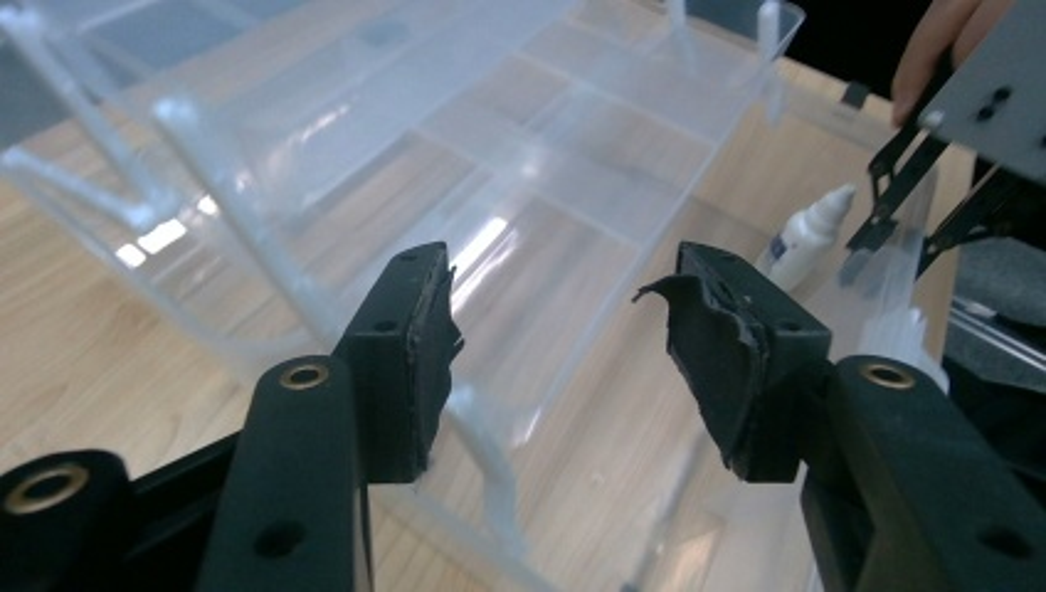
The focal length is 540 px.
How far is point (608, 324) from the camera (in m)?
0.334
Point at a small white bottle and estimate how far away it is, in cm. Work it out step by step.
Location: (805, 235)
Opposite edges: (790, 215), (831, 247)
Size in the image = √((831 - 790)² + (247 - 215)²) = 52 px
Real size ≈ 3.0 cm
Distance = focal length · real size / size in the image = 540 · 3.0 / 52 = 31.2 cm
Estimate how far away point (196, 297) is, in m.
0.309
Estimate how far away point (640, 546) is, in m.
0.262
